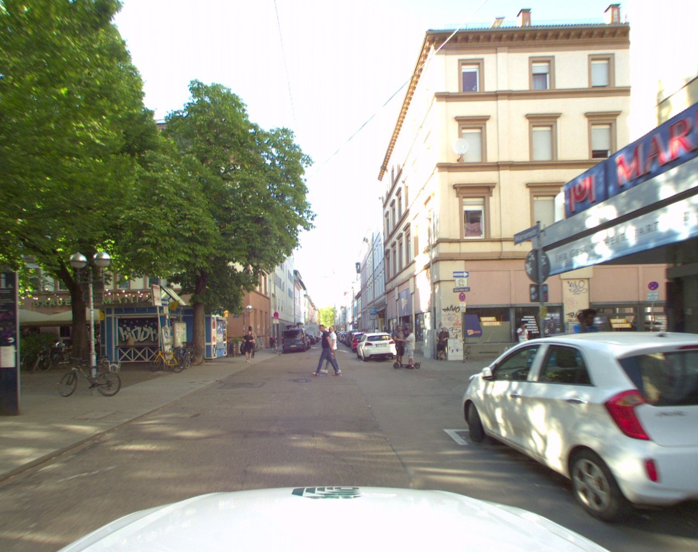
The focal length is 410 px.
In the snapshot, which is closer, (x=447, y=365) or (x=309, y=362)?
(x=447, y=365)

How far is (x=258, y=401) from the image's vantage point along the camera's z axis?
8797 millimetres

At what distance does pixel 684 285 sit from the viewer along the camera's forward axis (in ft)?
23.9

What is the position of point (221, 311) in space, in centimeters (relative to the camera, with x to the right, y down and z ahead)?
(-700, 191, 2184)

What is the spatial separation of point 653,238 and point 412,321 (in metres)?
22.3

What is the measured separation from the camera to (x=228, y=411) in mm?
7789

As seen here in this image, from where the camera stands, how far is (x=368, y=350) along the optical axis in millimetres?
21174

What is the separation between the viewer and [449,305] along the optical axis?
20917mm

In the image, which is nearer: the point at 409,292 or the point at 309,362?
the point at 309,362

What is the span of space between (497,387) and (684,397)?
198 cm

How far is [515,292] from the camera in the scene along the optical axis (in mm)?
21172

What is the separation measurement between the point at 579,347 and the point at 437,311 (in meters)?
18.0

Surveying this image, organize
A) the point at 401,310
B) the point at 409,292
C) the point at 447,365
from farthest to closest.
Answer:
the point at 401,310 > the point at 409,292 > the point at 447,365

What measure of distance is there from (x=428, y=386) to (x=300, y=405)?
435 cm

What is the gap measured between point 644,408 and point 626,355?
0.44 metres

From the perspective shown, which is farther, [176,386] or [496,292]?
[496,292]

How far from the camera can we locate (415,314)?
26.6m

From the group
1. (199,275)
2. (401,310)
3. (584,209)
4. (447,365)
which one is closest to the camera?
(584,209)

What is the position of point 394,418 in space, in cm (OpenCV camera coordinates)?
(78, 248, 698)

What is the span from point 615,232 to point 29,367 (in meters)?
21.1

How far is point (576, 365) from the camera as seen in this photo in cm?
379

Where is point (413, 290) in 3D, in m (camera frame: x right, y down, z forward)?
(4.08, 1.03, 27.19)

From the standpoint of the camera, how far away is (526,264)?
24.1 feet
